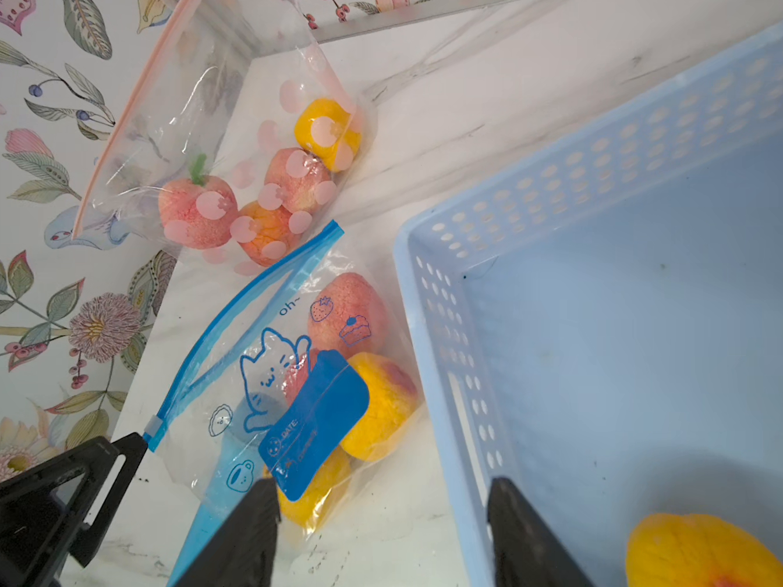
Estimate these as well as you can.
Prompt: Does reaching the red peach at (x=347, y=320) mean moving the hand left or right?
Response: left

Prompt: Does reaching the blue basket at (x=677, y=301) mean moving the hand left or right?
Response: right

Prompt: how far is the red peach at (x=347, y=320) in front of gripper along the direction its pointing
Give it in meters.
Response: about 0.183 m

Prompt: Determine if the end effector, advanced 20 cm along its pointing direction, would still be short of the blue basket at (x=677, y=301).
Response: nope

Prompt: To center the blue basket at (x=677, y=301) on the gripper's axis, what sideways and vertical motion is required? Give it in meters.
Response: 0.179 m to the right and 0.028 m down

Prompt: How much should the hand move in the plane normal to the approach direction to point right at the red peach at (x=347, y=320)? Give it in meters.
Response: 0.026 m to the left and 0.065 m down

